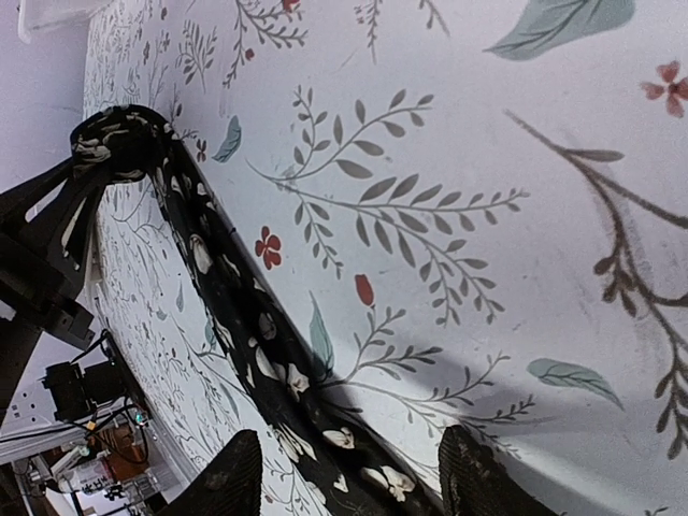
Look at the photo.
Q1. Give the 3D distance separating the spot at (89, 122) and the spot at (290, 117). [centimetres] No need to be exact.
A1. 15

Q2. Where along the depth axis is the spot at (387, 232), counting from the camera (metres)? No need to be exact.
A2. 0.10

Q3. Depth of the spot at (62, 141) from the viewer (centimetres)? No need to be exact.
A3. 50

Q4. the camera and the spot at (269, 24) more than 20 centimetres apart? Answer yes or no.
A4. No

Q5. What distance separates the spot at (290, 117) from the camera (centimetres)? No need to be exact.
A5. 12

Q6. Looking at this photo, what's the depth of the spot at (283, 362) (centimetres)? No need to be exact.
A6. 13

